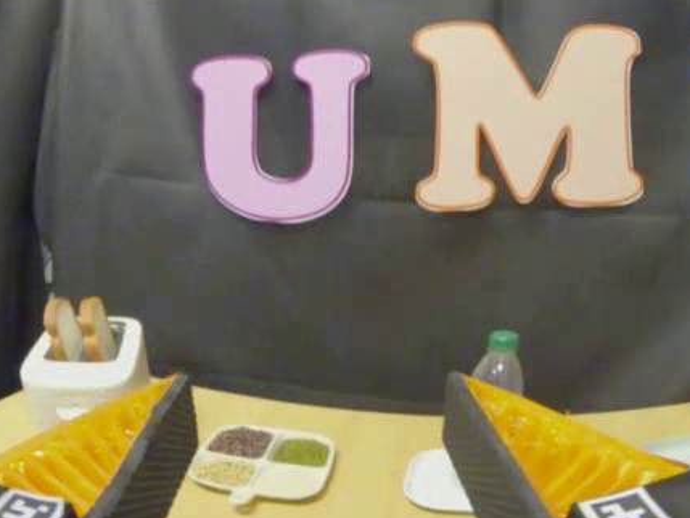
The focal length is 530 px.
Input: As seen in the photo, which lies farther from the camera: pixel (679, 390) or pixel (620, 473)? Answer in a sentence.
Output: Pixel (679, 390) sits farther back.
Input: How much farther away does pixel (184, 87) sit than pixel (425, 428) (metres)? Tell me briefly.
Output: About 0.148 m.
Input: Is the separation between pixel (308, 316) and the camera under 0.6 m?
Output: Nope
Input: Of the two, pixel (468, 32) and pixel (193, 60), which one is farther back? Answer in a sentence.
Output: Pixel (193, 60) is further away.
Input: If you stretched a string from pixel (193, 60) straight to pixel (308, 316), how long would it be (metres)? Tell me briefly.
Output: About 0.533 m apart.
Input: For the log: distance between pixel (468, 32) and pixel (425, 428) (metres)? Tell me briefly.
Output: 0.659 m or so.
